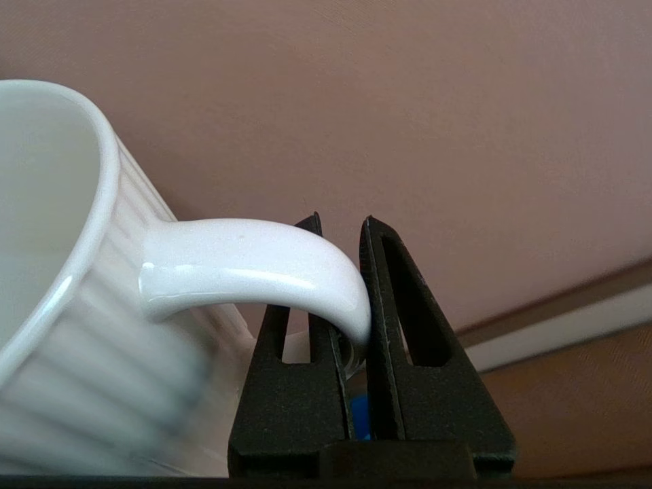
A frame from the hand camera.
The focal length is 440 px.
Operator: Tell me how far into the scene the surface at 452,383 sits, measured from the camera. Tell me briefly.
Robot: From the lens, the surface at 452,383 is about 0.077 metres away.
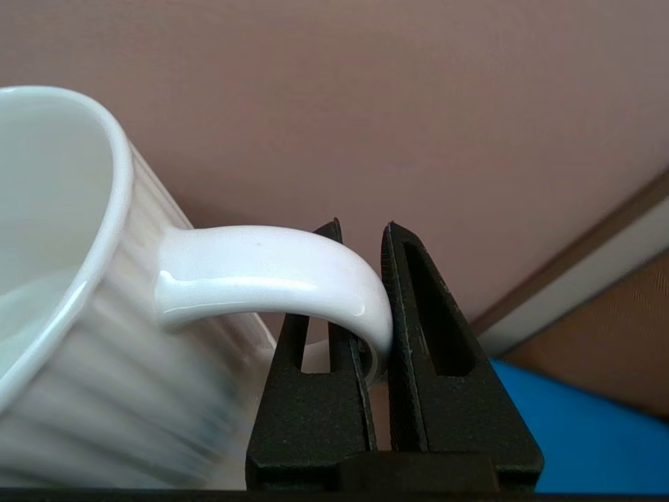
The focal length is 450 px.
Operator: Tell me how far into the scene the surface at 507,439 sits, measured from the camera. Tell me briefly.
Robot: From the lens, the surface at 507,439 is about 0.069 metres away.
